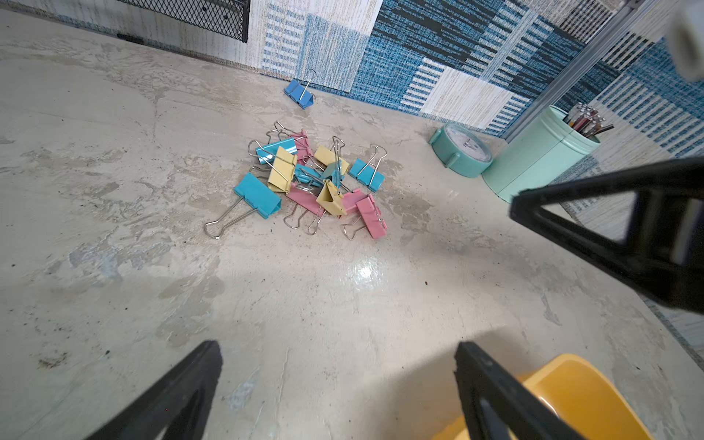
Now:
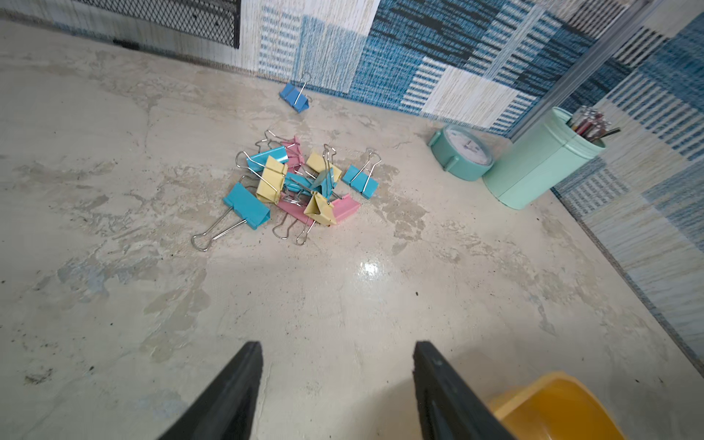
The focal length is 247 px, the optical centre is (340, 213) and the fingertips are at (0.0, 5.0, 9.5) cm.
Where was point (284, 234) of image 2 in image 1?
[295, 224]
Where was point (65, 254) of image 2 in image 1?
[76, 239]
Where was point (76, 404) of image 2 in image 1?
[92, 389]
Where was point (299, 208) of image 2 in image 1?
[311, 196]
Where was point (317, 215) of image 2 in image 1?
[330, 202]
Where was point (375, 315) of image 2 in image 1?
[387, 303]
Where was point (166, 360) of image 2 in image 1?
[183, 345]
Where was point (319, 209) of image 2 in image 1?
[331, 197]
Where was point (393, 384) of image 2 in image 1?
[409, 370]
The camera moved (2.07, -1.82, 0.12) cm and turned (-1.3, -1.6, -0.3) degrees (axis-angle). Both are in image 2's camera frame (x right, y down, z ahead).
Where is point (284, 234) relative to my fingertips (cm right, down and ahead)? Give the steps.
In image 1: (295, 224)
Lens distortion: small
Without the rotation = (295, 224) rotated by (1.3, 1.6, 0.3) degrees = (302, 218)
Disparity in x = 302 - 284 = 18 px
Pixels from centre = 302 - 340 = -38 px
Depth = (focal length * move right - pixels from centre * move ahead) / disparity = (247 * 2.07 - (-38) * 0.12) / 18 = (511.29 - (-4.56)) / 18 = 515.85 / 18 = 28.7 cm
Right of the camera = (x - centre x) * depth / focal length = (284 - 340) * 28.7 / 247 = -6.5 cm
Down from the camera = (y - centre y) * depth / focal length = (234 - 213) * 28.7 / 247 = 2.4 cm
From the fingertips = (right, down, depth) - fingertips = (-6.5, 2.4, 28.7) - (0.0, 5.0, 9.5) = (-6.5, -2.6, 19.2) cm
Between the fingers? no
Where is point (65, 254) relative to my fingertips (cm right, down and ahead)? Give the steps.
In image 1: (76, 239)
Lens distortion: small
Without the rotation = (76, 239) rotated by (1.3, 1.6, 0.3) degrees = (91, 231)
Disparity in x = 91 - 65 = 26 px
Pixels from centre = 91 - 340 = -249 px
Depth = (focal length * move right - pixels from centre * move ahead) / disparity = (247 * 2.07 - (-249) * 0.12) / 26 = (511.29 - (-29.88)) / 26 = 541.17 / 26 = 20.8 cm
Right of the camera ~ -23.3 cm
Down from the camera ~ 3.3 cm
From the fingertips = (right, down, depth) - fingertips = (-23.3, 3.3, 20.8) - (0.0, 5.0, 9.5) = (-23.3, -1.7, 11.3) cm
Between the fingers? no
